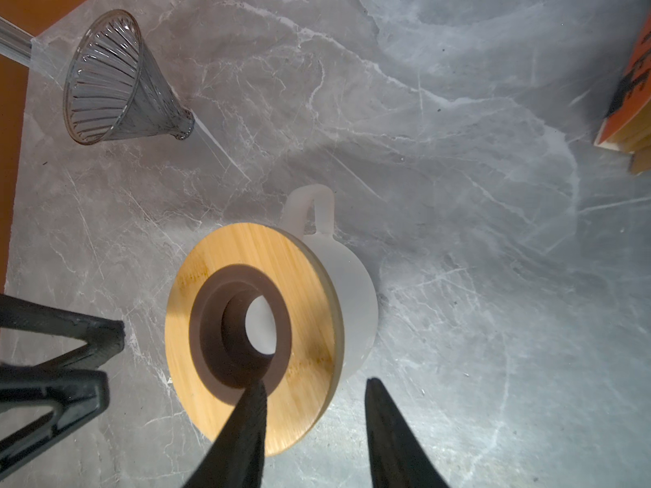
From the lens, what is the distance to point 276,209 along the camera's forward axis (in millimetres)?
244

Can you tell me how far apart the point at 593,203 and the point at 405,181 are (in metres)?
0.106

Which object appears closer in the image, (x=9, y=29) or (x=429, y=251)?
(x=429, y=251)

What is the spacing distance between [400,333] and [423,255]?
0.054 meters

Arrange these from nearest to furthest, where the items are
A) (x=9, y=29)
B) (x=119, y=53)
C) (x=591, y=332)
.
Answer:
(x=591, y=332) < (x=119, y=53) < (x=9, y=29)

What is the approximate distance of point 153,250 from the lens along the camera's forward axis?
30.3 centimetres

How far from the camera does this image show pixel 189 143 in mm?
294

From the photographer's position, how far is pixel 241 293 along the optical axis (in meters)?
0.144

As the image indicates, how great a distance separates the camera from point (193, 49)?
0.305 meters

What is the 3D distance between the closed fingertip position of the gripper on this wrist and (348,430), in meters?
0.136

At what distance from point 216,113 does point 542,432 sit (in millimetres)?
351

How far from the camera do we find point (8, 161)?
0.460m

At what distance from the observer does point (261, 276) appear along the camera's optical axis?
0.417 ft

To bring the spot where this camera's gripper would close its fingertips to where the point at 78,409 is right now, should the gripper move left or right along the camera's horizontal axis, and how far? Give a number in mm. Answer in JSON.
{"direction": "left", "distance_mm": 86}

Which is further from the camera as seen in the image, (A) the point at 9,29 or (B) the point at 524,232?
(A) the point at 9,29

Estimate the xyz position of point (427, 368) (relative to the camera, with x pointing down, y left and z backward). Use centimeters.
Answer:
(7.8, -6.8, -18.7)

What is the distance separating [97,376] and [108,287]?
290 mm

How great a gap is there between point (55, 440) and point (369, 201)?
0.197 meters

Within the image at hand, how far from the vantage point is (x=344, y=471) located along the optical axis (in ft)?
0.667

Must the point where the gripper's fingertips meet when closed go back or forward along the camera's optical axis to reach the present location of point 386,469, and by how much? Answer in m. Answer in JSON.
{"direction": "back", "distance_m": 0.023}

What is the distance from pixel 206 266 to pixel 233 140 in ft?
0.560

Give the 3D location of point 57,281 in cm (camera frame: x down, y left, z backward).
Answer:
(4.9, 37.4, -37.6)

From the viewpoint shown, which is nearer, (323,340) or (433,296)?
(323,340)

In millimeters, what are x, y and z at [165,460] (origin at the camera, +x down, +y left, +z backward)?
(199, 157, -272)

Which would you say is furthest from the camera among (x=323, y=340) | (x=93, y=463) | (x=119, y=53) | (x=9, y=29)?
(x=9, y=29)

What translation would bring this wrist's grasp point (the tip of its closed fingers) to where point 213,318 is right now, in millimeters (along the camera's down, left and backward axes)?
(-12, 55, -47)

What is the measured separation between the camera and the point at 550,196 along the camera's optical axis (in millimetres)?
168
